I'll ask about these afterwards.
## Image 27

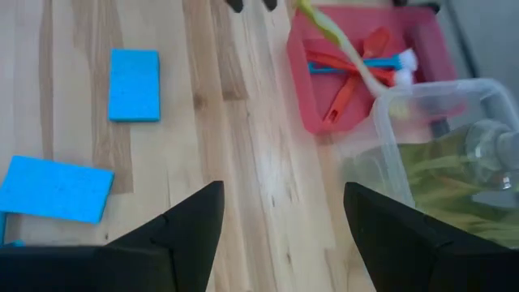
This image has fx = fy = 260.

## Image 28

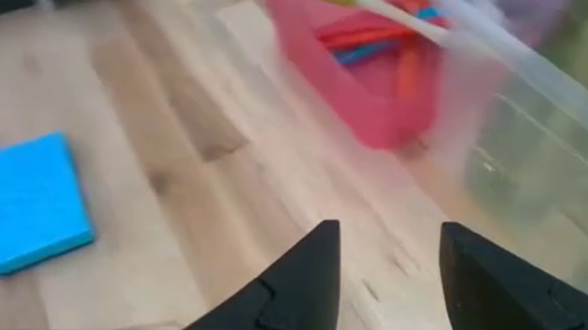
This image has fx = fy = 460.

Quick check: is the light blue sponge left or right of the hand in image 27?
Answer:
left
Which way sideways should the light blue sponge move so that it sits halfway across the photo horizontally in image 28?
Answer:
right
